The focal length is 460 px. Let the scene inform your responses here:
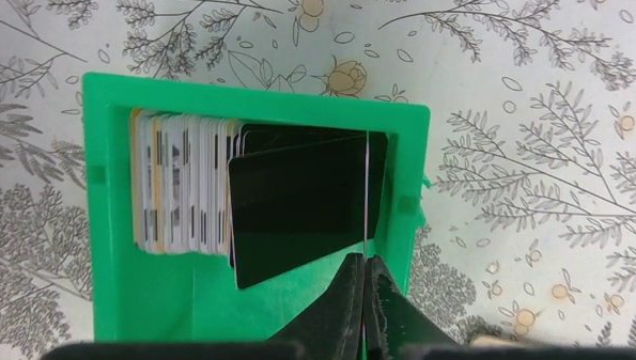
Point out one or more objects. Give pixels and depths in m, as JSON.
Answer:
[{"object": "dark card", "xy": [300, 204], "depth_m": 0.184}, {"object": "tray", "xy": [232, 91], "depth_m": 0.162}]

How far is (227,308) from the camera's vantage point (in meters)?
0.26

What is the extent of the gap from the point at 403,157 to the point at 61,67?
0.609ft

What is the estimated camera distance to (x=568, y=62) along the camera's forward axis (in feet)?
0.72

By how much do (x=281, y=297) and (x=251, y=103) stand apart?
5.19 inches

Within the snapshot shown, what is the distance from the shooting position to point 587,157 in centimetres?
22.8

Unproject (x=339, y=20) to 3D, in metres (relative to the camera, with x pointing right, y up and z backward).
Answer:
(0.011, 0.077, -0.229)

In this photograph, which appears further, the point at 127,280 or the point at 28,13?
the point at 28,13

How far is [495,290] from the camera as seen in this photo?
9.65 inches

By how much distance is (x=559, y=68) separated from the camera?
222mm

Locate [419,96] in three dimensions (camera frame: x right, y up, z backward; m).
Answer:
(0.051, 0.042, -0.231)

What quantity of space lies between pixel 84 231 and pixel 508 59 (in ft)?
0.79

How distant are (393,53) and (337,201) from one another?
86 millimetres

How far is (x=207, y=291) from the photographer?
260mm

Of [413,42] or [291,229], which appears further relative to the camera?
[413,42]

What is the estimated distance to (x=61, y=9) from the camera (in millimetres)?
242

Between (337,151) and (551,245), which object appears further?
(551,245)

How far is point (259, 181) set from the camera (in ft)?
0.57
